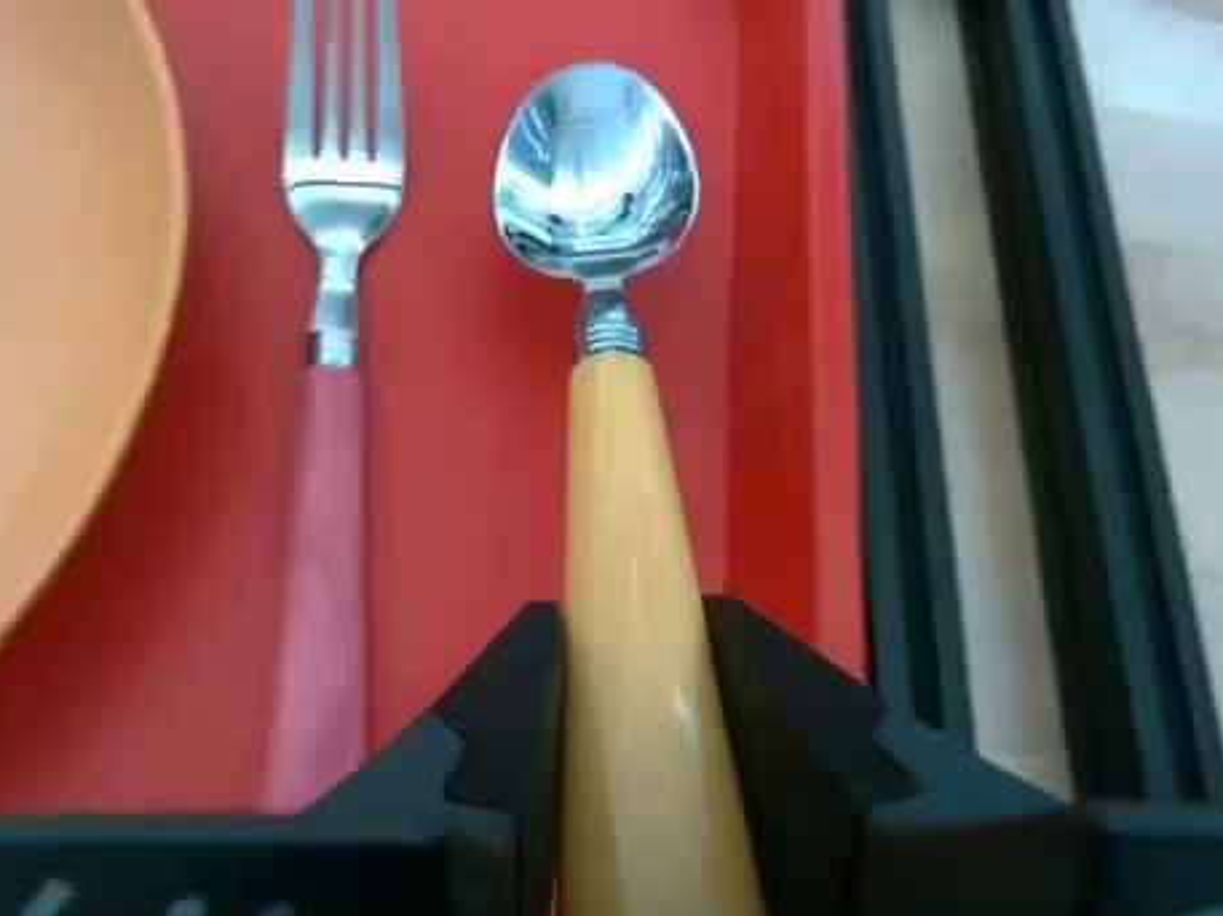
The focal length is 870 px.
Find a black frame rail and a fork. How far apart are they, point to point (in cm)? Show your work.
Black frame rail: at (1026, 349), depth: about 20.7 cm
Fork: at (330, 403), depth: about 17.4 cm
Difference across the image: about 16.1 cm
Depth difference = 20.7 - 17.4 = 3.3 cm
Distance = sqrt(difference across the image^2 + depth difference^2) = sqrt(16.1^2 + 3.3^2) = 16.4 cm
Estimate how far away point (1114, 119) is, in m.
0.232
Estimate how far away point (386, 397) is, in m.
0.185
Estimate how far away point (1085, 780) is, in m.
0.173
